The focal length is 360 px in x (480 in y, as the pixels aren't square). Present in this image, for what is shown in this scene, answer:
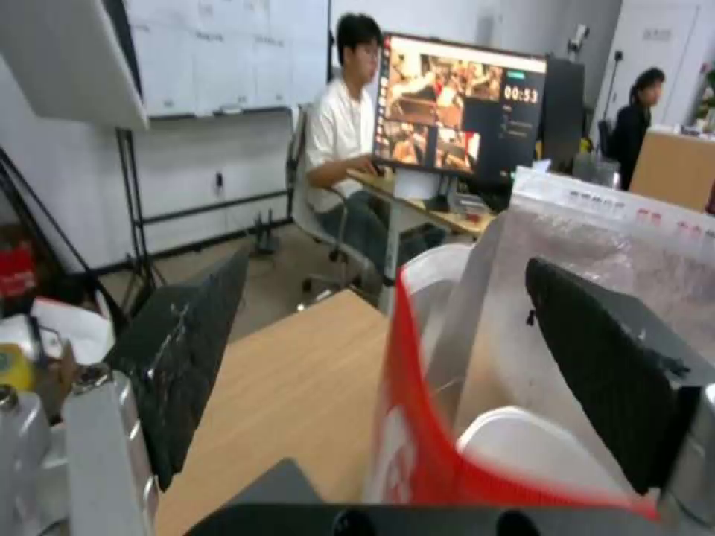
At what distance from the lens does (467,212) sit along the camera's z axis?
55.48 inches

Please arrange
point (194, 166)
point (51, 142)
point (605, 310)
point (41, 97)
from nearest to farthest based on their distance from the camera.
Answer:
1. point (605, 310)
2. point (41, 97)
3. point (51, 142)
4. point (194, 166)

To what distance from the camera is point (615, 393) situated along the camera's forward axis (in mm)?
90

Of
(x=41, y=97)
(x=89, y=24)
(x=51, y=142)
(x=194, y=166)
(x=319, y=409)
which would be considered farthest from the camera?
(x=194, y=166)

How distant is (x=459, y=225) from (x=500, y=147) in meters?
0.304

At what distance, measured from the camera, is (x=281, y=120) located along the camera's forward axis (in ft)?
10.096

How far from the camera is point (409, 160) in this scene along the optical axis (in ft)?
4.548

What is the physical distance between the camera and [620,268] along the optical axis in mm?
363

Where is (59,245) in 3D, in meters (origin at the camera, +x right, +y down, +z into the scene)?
(-1.903, -0.121, 2.265)

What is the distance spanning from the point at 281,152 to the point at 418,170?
6.680 ft

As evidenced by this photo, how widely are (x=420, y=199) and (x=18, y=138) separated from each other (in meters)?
2.263

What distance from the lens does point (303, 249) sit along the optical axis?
319.2 centimetres

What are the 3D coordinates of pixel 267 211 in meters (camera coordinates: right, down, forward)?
(-0.804, -0.389, 3.178)

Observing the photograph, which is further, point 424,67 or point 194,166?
point 194,166

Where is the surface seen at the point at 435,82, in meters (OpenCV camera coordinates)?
(0.289, -0.532, 1.356)

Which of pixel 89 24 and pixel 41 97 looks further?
pixel 41 97

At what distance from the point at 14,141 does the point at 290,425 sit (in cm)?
243.4

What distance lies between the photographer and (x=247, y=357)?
0.680m

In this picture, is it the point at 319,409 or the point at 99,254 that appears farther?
the point at 99,254

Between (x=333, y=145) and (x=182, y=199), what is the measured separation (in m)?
1.407

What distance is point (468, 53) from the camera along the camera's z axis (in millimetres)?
1340

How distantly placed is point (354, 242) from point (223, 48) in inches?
58.26

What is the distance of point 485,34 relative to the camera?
4.248 metres
